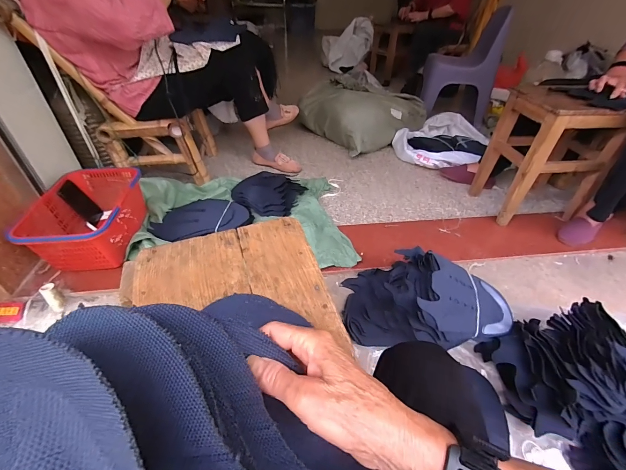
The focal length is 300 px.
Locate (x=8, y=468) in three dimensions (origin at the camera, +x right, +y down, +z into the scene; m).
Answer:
(-0.178, 0.137, 0.185)

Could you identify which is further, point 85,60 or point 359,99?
point 359,99

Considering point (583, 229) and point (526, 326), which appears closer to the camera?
point (526, 326)

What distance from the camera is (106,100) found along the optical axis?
0.983 m

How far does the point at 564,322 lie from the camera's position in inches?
27.04

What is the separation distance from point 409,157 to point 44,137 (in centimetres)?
136.7

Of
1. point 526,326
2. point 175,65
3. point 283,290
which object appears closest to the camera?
point 283,290

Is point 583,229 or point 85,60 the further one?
point 583,229

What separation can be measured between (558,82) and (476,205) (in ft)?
1.625

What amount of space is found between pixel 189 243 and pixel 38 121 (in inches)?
37.32

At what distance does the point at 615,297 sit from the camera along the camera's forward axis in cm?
88.7

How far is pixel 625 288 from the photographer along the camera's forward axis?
2.942 ft

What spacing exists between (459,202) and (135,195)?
1169 millimetres

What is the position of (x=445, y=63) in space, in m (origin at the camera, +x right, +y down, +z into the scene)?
(0.728, -0.940, 1.625)

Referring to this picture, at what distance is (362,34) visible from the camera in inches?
96.03

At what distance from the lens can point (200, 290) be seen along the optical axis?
405 millimetres

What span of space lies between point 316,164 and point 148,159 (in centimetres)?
68.4

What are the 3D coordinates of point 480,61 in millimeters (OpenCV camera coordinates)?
(889, -923, 1565)

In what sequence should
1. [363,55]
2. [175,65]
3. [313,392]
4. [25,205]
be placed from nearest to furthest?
[313,392] < [25,205] < [175,65] < [363,55]

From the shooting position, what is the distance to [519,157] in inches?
40.61

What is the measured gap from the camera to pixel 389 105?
145.5 cm

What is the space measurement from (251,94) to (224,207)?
1.539 feet

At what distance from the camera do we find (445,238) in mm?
1018
